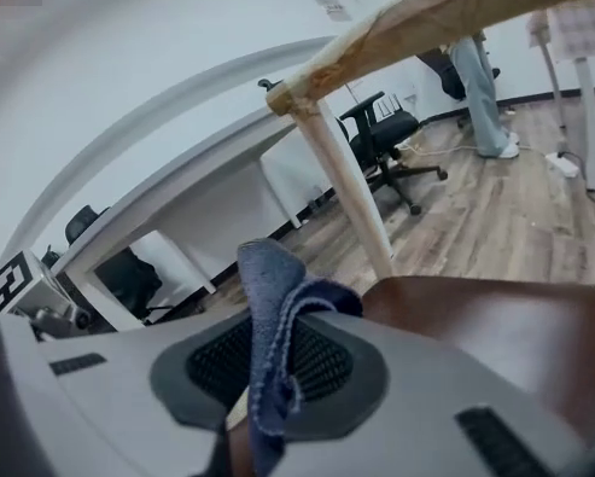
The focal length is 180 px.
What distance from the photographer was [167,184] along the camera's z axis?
14.40 inches

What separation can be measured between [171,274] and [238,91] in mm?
1596

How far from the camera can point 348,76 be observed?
0.380 ft

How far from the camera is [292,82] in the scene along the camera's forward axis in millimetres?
123

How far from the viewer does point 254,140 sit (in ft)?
1.441

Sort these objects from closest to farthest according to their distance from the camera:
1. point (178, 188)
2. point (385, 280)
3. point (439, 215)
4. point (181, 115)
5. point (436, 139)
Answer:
point (385, 280)
point (178, 188)
point (439, 215)
point (181, 115)
point (436, 139)

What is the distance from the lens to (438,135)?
155.4 centimetres

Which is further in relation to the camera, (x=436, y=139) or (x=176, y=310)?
(x=436, y=139)

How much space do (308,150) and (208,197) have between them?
3.184 feet

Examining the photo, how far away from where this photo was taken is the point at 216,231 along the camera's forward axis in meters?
1.356

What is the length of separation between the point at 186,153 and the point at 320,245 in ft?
3.168

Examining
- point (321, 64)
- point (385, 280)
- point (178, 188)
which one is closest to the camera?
point (321, 64)

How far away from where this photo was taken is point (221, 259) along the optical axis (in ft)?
4.659

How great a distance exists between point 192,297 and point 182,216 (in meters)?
0.673

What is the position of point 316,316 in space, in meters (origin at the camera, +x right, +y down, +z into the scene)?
(0.010, 0.040, 0.091)

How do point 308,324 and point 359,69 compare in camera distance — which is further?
point 359,69

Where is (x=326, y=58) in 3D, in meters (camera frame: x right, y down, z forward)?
(0.027, -0.142, 0.105)

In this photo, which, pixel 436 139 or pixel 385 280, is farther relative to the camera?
pixel 436 139

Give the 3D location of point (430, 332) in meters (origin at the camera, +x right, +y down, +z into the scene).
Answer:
(0.131, 0.094, 0.153)

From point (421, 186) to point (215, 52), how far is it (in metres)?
1.802

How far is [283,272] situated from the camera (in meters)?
0.097

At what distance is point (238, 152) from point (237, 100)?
3.913ft

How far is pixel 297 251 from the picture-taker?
4.237 ft
